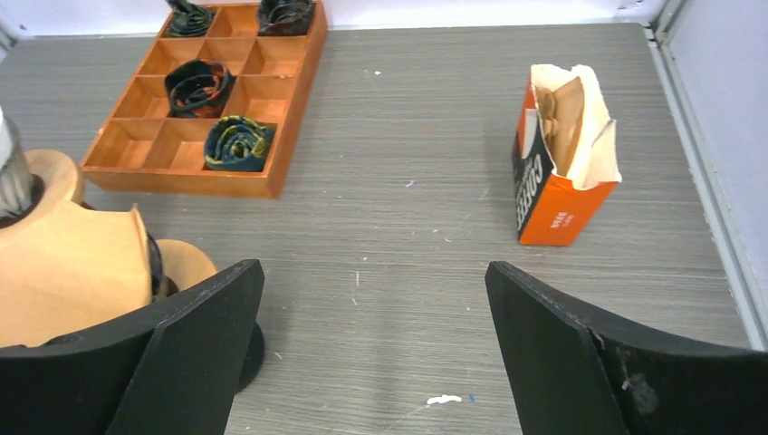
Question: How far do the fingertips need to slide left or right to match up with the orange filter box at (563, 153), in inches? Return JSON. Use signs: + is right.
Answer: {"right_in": 6.3}

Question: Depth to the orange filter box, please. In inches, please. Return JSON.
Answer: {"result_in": 13.0}

